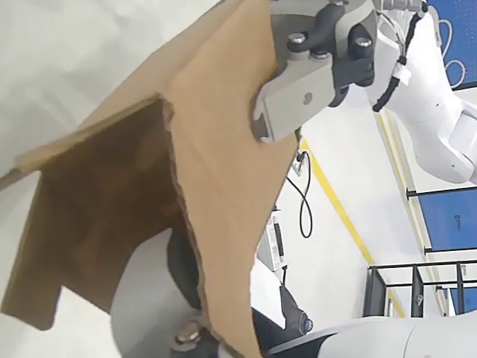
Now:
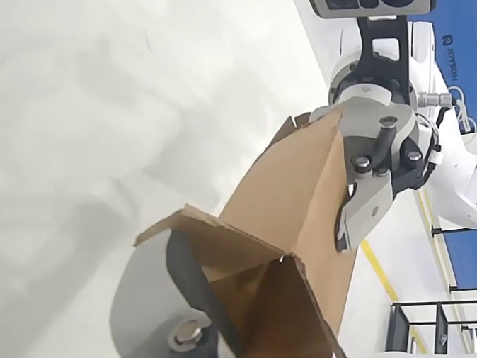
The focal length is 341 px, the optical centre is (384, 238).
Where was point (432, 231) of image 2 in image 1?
[407, 193]
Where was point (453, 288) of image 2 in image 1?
[428, 250]
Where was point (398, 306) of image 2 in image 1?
[375, 269]
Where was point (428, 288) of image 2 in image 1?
[404, 251]
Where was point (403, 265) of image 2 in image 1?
[378, 228]
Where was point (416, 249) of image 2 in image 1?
[391, 212]
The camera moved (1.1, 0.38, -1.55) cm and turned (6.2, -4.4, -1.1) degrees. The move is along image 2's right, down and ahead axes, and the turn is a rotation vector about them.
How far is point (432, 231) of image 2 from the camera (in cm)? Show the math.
Same point in image 1: (407, 193)
Lens distortion: small
Without the rotation = (407, 193) rotated by (-6.2, 4.4, 1.1) degrees = (434, 231)
Parallax in x = 434 - 432 = 2 px, too small to triangulate
Depth: about 423.8 cm
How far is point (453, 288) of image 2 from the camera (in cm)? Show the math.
Same point in image 1: (428, 250)
Lens distortion: small
Without the rotation = (428, 250) rotated by (-6.2, 4.4, 1.1) degrees = (455, 289)
Parallax in x = 455 - 453 = 2 px, too small to triangulate
Depth: about 437.4 cm
